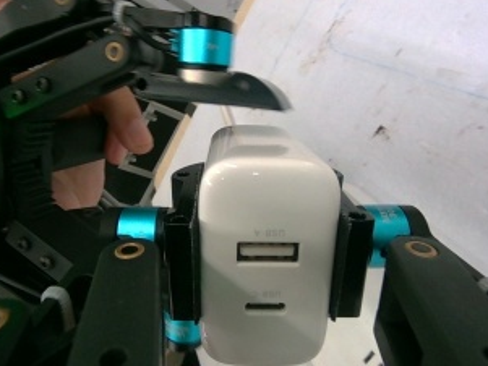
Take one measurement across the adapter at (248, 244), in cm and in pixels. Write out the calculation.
True size ≈ 3.0 cm
Opposite edges: (201, 243), (333, 248)
Size in the image = √((333 - 201)² + (248 - 243)²) = 132 px
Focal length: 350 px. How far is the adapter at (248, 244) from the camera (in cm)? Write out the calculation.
Depth = focal length × true size / size in the image = 350 × 3.0 / 132 = 8.0 cm
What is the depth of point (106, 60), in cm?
10.2
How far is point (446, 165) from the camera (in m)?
0.193
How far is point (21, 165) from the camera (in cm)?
12.4
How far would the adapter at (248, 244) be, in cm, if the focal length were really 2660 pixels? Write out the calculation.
Depth = focal length × true size / size in the image = 2660 × 3.0 / 132 = 60.5 cm
